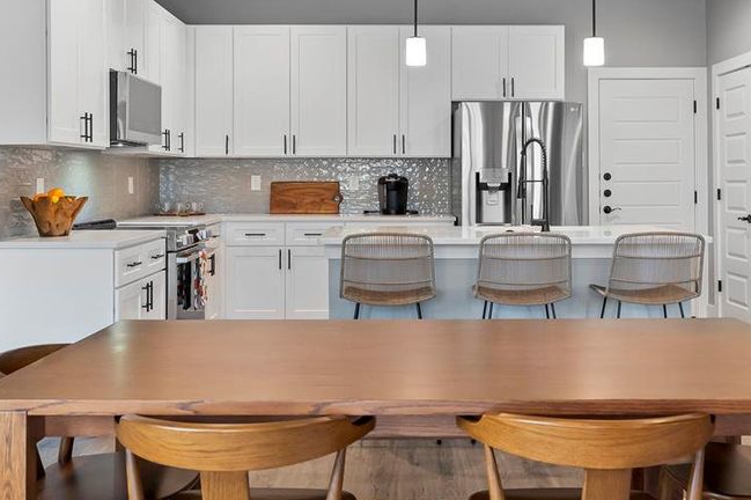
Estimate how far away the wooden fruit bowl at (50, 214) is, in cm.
372.3
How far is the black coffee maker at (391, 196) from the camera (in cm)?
599.6
